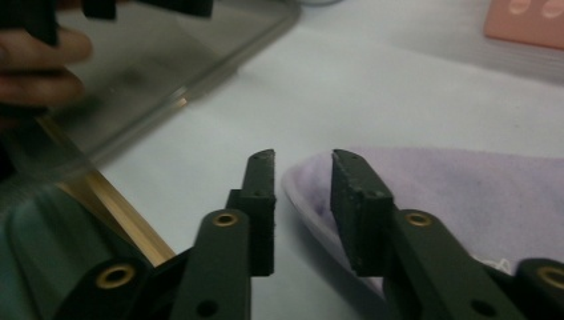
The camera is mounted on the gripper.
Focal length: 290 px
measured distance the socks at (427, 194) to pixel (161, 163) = 5.3in.
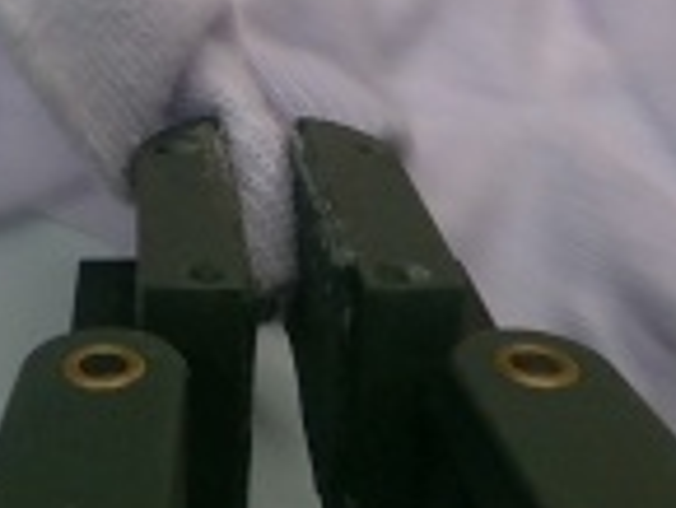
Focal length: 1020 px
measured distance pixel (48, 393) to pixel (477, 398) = 1.1in.
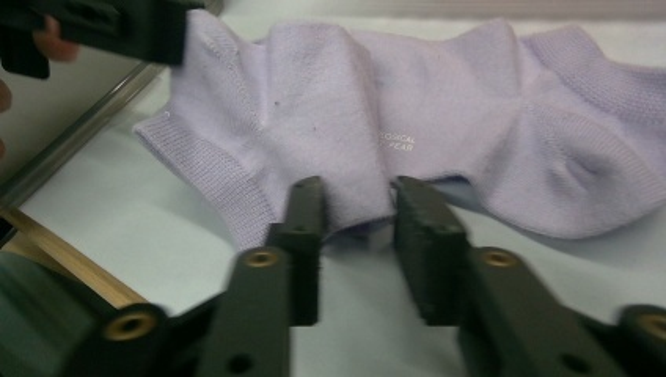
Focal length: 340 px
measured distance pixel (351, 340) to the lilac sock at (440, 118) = 3.1in.
